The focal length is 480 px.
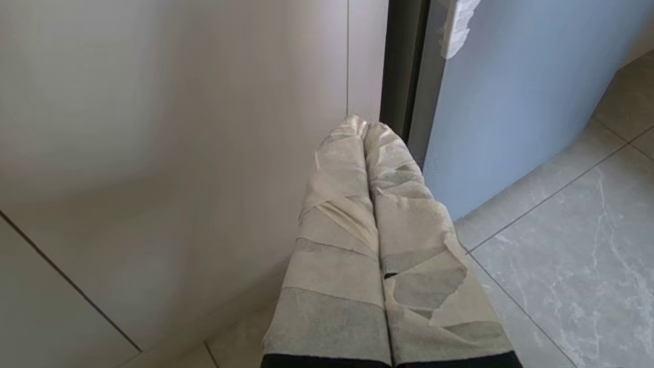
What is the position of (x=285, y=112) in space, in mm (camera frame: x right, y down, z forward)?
(-58, -99, 667)

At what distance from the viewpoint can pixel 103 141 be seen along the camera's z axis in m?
0.514

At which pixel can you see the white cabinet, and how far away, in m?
(106,113), 0.493 m

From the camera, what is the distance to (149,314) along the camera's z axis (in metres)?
0.823

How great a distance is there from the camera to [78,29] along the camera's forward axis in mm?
416

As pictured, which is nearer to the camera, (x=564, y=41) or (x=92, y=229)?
(x=92, y=229)

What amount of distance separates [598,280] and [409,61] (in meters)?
0.744

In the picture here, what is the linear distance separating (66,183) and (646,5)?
1063 mm

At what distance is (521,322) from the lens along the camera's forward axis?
3.474 feet

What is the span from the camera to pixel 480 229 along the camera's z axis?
119.0 cm

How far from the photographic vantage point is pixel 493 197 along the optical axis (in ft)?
3.894

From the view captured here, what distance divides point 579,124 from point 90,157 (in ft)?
3.719

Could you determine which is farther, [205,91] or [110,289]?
[110,289]

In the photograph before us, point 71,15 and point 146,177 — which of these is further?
point 146,177

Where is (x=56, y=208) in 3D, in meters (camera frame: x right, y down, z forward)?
(-0.303, 0.027, 0.537)

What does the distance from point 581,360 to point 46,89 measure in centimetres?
106.5

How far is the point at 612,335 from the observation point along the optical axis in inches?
40.95

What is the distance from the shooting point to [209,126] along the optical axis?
596 mm
